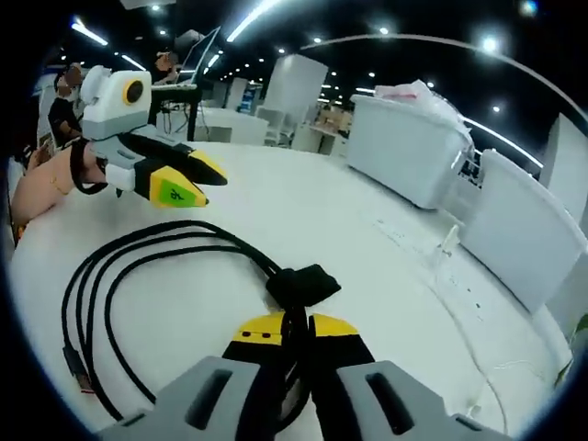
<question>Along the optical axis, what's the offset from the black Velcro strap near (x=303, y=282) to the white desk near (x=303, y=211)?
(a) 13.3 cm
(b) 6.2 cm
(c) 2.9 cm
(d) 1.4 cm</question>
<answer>a</answer>
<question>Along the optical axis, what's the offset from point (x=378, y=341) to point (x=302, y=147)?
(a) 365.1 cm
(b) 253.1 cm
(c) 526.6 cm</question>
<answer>a</answer>
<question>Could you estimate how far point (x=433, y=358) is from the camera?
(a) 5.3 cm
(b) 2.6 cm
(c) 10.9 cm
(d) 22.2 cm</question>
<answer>c</answer>
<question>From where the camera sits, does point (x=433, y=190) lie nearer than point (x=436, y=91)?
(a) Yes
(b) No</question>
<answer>a</answer>
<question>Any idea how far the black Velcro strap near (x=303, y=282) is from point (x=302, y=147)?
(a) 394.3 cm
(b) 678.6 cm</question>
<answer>a</answer>
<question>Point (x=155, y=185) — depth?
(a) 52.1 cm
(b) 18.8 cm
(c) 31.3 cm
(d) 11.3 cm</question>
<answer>d</answer>
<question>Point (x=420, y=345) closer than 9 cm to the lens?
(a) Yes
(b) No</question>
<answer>b</answer>
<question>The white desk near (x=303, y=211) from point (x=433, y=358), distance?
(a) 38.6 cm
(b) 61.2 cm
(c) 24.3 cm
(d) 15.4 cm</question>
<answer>c</answer>
